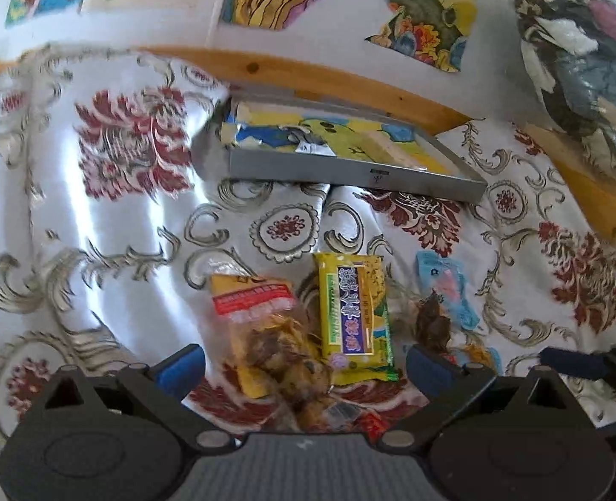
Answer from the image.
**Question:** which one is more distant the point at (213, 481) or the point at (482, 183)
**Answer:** the point at (482, 183)

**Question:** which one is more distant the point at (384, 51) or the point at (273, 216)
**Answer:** the point at (384, 51)

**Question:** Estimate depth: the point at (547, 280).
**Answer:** 30.2 cm

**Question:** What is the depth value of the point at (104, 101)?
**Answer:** 27.3 cm

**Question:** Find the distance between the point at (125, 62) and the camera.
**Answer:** 30.9 cm

